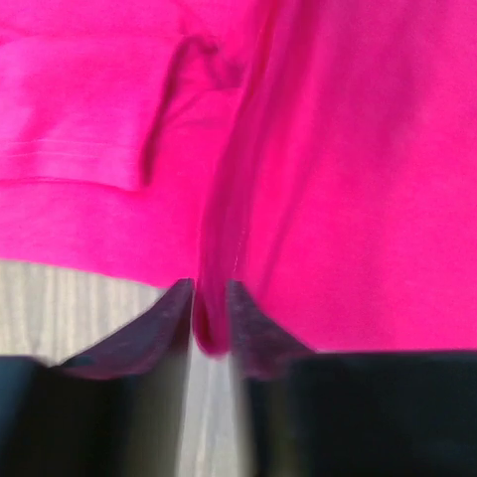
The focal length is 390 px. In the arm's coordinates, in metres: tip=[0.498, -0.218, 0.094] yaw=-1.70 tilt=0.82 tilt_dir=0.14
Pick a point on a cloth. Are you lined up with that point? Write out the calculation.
Cloth: pixel (328, 154)
Where the gripper would land if lowered straight down: (240, 265)
Offset right in the image ≈ 0.042 m
Offset up in the image ≈ 0.055 m
Image right, in the arm's axes = (cos(yaw), sin(yaw)) = (cos(-1.70), sin(-1.70)) = (-0.129, -0.992)
Image up, in the arm's axes = (-sin(yaw), cos(yaw)) = (0.992, -0.129)
Move = offset right · image right + offset up · image up = 0.042 · (-0.129, -0.992) + 0.055 · (0.992, -0.129) = (0.049, -0.049) m
New position = tip + move = (0.498, -0.218) + (0.049, -0.049) = (0.547, -0.267) m
Distance to move = √(0.049² + (-0.049)²) = 0.069 m
Lined up (within 0.02 m)? 0.069 ≥ 0.02, so no
